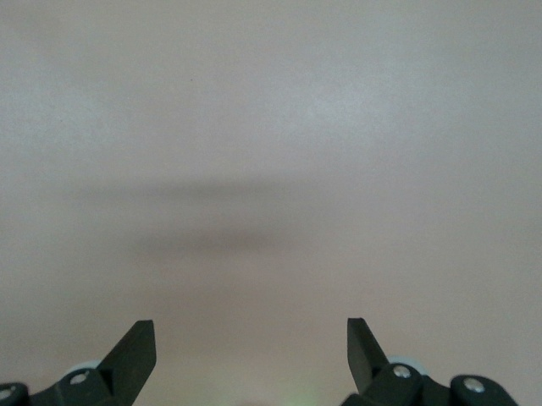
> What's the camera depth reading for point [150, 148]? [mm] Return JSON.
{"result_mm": 593}
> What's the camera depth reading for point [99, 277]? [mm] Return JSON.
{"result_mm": 647}
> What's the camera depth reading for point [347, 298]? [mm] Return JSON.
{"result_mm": 633}
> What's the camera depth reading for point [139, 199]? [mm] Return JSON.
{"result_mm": 614}
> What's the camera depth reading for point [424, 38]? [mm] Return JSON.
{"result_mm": 533}
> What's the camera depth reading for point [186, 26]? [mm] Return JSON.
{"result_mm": 547}
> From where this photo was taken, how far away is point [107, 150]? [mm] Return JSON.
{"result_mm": 597}
